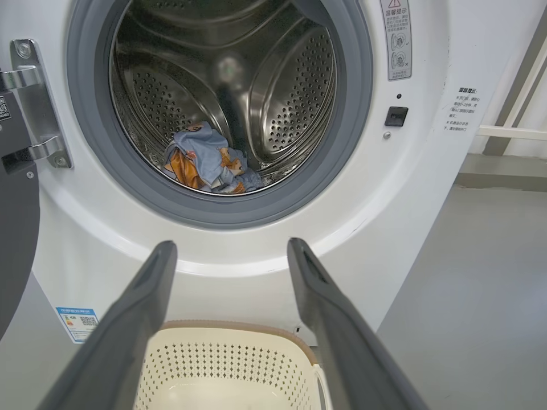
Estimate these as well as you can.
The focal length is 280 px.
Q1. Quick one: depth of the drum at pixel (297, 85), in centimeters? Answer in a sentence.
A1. Along the camera's viewing axis, the drum at pixel (297, 85) is 57.0cm out.

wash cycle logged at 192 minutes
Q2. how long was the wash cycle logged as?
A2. 192 minutes

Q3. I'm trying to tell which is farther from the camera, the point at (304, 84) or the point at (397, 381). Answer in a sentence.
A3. When the point at (304, 84) and the point at (397, 381) are compared by camera distance, the farther is the point at (304, 84).

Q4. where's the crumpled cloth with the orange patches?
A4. in the washing machine drum

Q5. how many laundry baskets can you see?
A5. There is one laundry basket.

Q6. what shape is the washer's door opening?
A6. round

